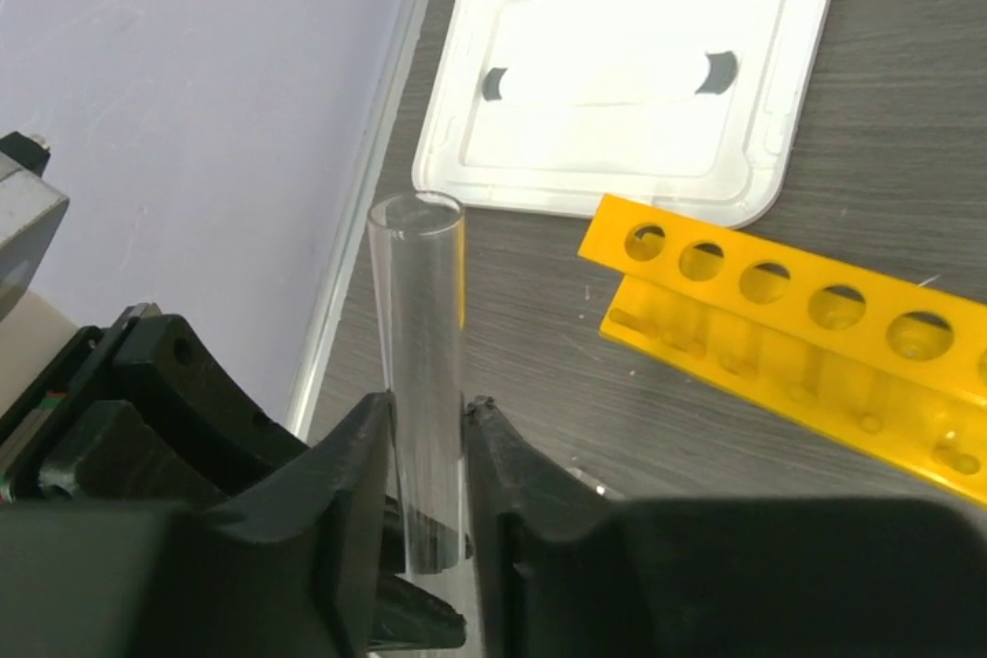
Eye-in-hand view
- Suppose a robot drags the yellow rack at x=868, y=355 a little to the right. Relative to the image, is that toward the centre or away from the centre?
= away from the centre
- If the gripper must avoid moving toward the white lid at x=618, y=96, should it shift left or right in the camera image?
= left
